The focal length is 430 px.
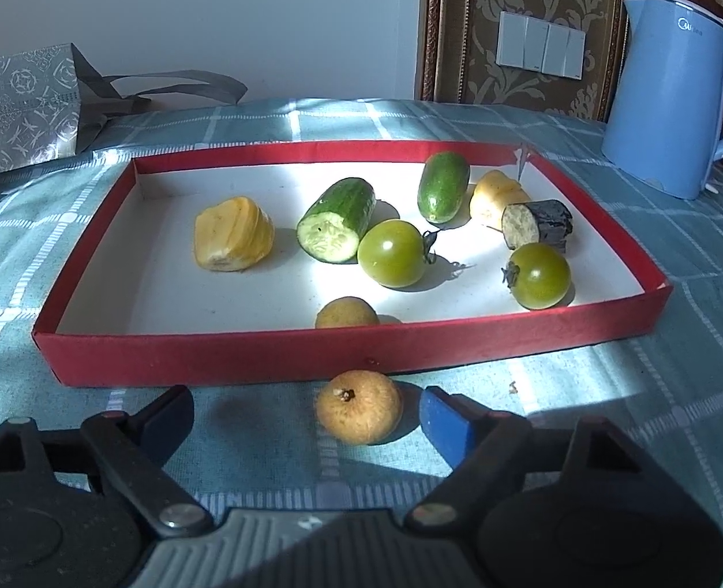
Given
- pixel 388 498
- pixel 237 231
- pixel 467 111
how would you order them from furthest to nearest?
pixel 467 111
pixel 237 231
pixel 388 498

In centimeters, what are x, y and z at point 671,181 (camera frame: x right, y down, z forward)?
(36.6, -12.6, 39.1)

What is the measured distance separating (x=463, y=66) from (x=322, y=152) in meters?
0.406

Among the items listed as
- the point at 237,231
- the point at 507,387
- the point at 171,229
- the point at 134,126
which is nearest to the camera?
the point at 507,387

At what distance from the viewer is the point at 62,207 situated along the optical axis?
272 mm

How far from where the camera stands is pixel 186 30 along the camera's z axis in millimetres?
525

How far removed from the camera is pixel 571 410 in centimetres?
17.4

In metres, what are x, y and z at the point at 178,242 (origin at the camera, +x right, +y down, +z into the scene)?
(-0.109, -0.031, 0.241)

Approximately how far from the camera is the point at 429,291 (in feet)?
0.739

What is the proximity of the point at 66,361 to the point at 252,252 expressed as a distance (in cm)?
10.8

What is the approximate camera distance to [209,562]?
0.159 ft

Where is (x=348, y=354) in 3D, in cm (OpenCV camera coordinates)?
(-0.5, 2.3, 16.3)

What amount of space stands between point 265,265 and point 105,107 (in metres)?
0.365

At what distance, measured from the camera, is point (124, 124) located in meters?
0.419

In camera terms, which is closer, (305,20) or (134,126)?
(134,126)

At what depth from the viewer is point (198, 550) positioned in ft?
0.166

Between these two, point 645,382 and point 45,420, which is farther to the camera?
point 645,382

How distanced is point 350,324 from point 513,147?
0.811ft

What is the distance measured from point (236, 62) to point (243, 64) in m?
0.012

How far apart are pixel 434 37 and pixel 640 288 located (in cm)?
47.7

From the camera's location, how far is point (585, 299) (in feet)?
0.747

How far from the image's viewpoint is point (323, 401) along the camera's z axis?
0.487 ft

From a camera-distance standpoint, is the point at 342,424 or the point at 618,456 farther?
the point at 342,424
